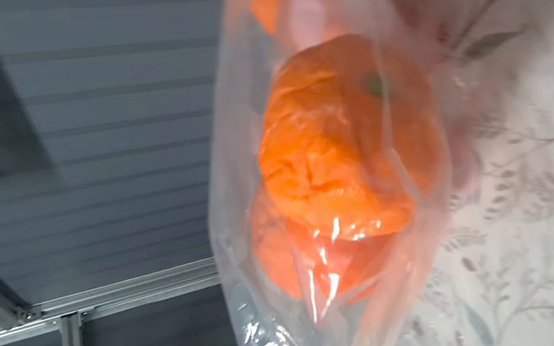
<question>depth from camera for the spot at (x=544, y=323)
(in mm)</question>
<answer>About 178 mm.</answer>
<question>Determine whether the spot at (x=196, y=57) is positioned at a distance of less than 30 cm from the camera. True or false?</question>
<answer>False</answer>
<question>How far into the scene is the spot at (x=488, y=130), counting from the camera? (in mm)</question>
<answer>194 mm or so.</answer>
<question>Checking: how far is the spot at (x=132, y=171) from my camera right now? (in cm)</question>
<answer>That's 63.3 cm.</answer>
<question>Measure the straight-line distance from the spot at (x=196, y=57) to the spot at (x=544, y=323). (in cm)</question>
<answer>Around 43.6 cm.</answer>
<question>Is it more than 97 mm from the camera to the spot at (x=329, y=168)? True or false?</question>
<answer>True</answer>
